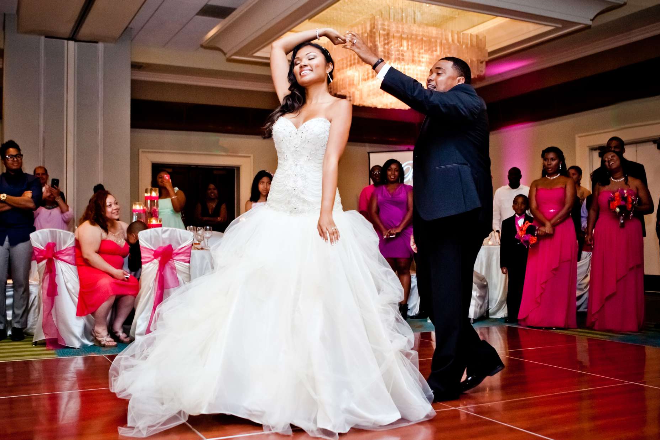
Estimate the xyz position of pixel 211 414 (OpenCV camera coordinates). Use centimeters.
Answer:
(-49, 80, 270)

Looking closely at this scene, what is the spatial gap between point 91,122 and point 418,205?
257 inches

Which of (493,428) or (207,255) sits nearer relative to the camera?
(493,428)

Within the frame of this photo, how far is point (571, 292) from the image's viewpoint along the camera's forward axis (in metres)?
5.88

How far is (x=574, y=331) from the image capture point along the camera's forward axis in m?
5.72

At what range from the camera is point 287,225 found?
2.84m

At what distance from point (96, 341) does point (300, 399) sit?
9.83ft

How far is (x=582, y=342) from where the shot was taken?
4.91 meters

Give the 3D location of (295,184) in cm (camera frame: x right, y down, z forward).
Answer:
(-15, -15, 289)

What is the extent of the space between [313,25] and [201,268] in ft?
15.1

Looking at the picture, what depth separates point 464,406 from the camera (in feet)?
9.59

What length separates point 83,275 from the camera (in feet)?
16.3

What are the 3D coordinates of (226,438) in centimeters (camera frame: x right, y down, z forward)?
(-38, 80, 240)

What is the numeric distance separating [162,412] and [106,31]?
6.75 meters

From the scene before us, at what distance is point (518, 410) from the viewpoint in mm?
2844

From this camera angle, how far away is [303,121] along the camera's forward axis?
9.68 ft

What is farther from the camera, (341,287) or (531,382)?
(531,382)

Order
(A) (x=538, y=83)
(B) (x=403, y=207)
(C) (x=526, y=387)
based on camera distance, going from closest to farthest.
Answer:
(C) (x=526, y=387) < (B) (x=403, y=207) < (A) (x=538, y=83)

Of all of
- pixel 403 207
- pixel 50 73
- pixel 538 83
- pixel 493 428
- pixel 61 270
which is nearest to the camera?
pixel 493 428

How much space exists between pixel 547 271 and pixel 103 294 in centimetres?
377

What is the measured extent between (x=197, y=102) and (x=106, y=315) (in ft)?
21.6

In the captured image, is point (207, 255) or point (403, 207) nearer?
point (207, 255)

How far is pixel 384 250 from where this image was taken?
6.84 meters
